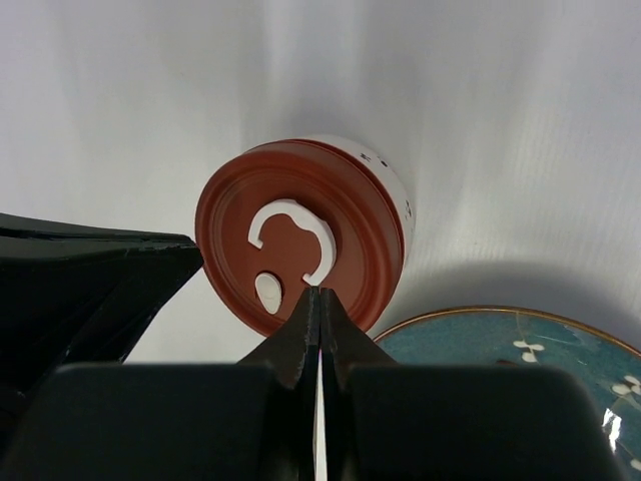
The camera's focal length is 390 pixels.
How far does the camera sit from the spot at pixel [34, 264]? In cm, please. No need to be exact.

I'd say 10 cm.

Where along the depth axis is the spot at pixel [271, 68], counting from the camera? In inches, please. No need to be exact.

Depth: 9 in.

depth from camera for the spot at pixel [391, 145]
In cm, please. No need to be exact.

It's roughly 23 cm from the lens.

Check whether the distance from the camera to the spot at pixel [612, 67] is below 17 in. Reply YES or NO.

YES

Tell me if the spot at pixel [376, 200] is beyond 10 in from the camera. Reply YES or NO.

NO

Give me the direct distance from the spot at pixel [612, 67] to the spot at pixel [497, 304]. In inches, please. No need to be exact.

approx 5 in

